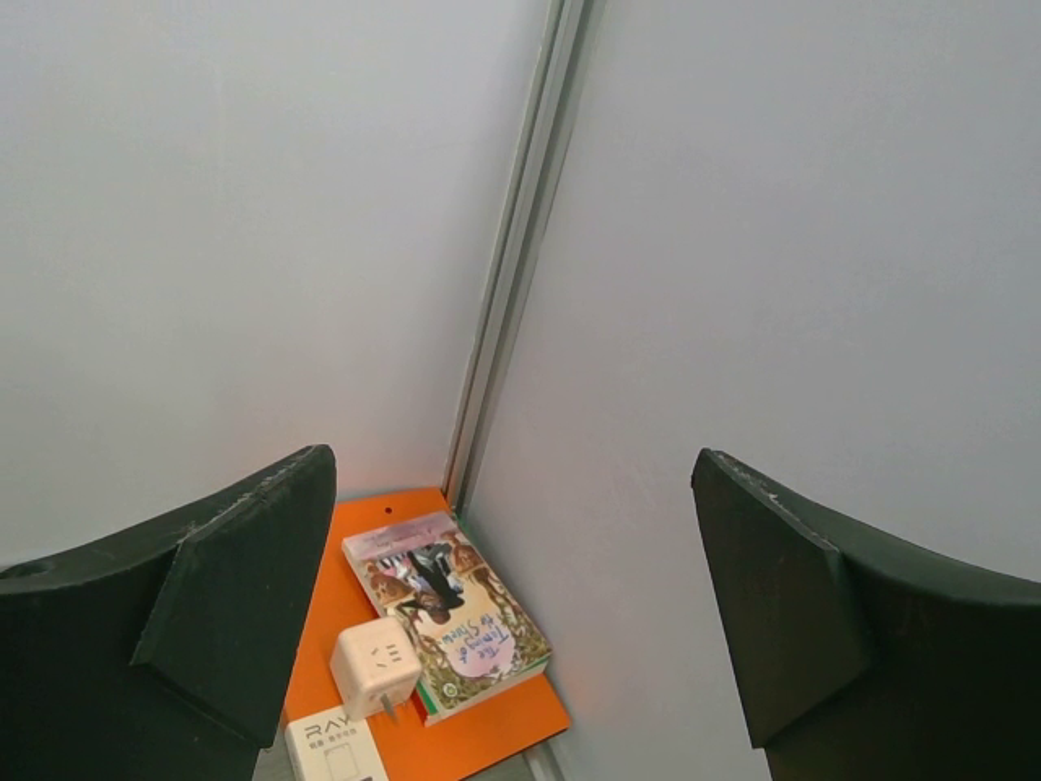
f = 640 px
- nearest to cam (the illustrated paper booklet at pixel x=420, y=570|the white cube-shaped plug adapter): the white cube-shaped plug adapter
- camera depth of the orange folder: 53.7 cm
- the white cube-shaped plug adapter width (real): 7.1 cm
